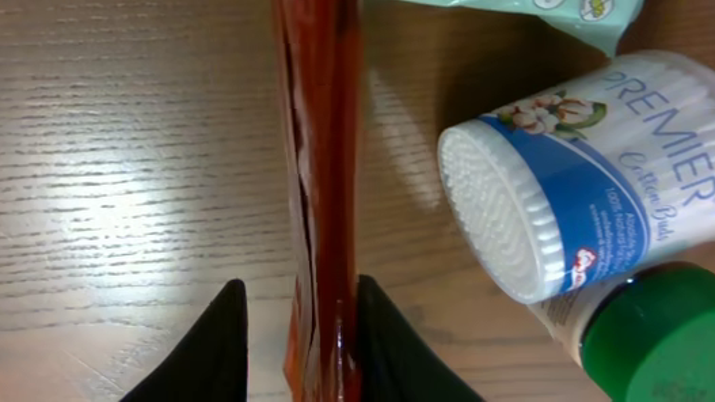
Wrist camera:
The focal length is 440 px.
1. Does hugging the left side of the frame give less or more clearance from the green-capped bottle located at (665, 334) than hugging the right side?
more
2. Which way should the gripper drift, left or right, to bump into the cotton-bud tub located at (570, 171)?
right
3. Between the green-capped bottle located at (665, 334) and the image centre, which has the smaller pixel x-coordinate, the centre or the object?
the centre
